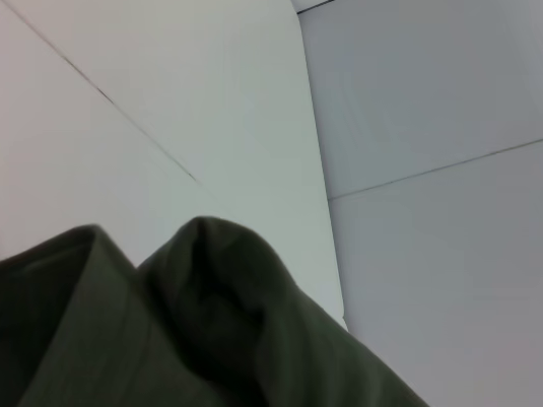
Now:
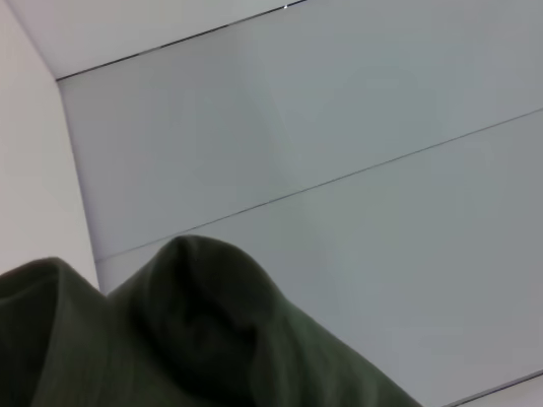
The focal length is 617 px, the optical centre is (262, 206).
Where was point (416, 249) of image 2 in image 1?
out of view
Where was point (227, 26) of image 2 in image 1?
out of view
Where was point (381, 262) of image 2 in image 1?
out of view
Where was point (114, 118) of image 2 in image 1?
[353, 51]
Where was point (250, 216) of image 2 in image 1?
[500, 161]
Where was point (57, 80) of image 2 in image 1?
[298, 13]
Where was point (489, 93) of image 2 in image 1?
out of view
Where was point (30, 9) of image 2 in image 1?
out of view
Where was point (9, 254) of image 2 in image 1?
[257, 186]
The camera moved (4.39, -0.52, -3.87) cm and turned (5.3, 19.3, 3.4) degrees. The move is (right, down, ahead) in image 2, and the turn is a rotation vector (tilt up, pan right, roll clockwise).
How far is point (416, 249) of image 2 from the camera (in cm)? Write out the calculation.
Same point in image 1: out of view, so can't triangulate
Depth: about 91.6 cm
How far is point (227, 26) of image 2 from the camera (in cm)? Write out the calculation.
Same point in image 1: out of view, so can't triangulate
Depth: about 112.9 cm
